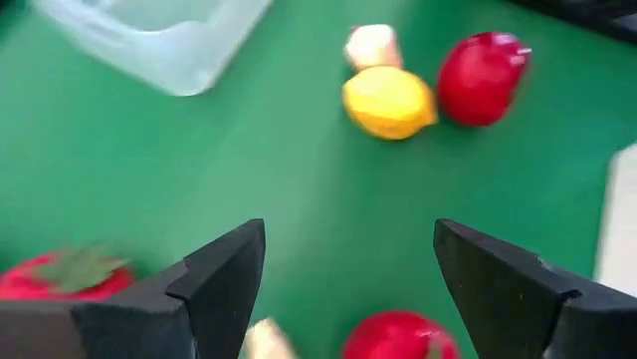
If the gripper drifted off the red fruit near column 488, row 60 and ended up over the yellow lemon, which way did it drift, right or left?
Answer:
left
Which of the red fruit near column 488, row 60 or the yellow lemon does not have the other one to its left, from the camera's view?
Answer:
the yellow lemon
